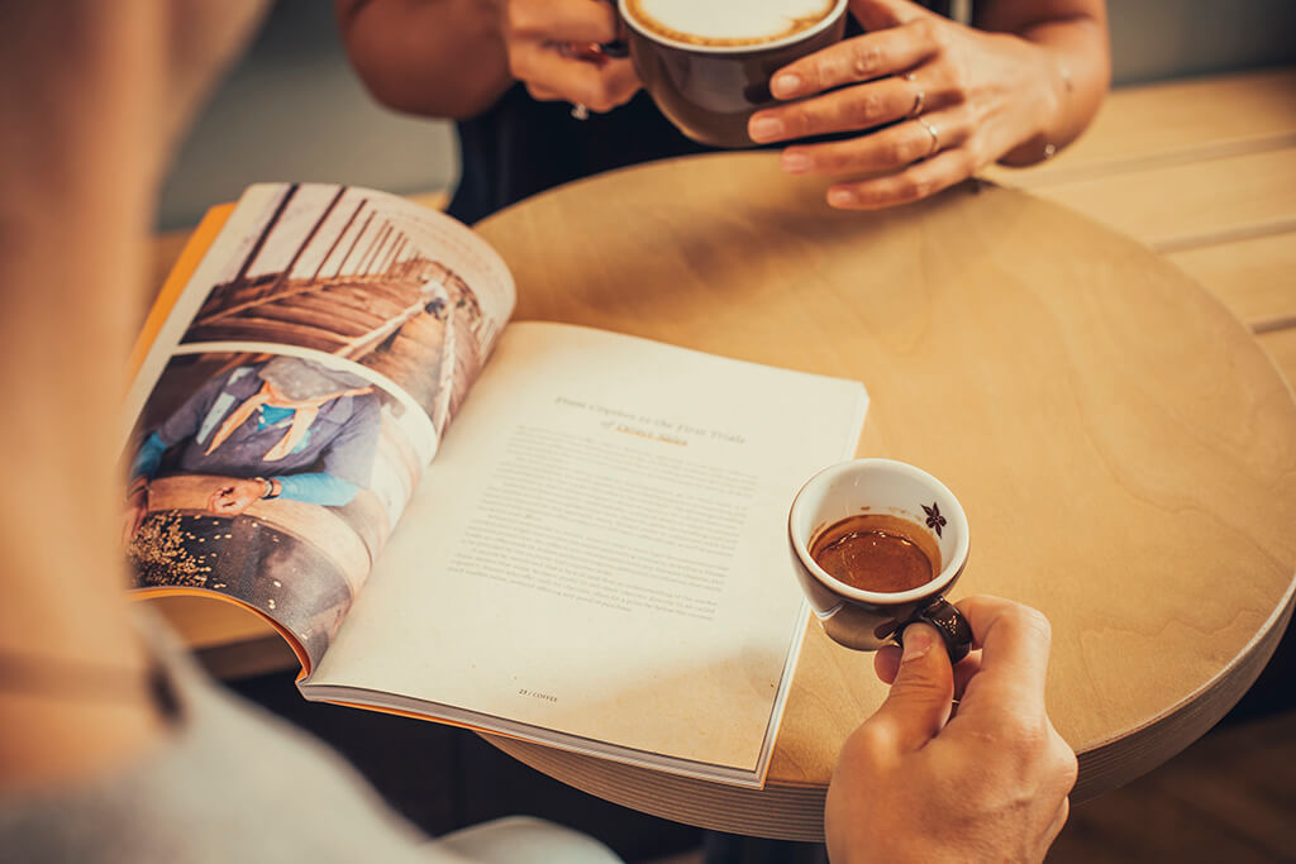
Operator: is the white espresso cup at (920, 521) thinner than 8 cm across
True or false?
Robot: true
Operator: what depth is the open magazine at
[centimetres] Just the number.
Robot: 52.5
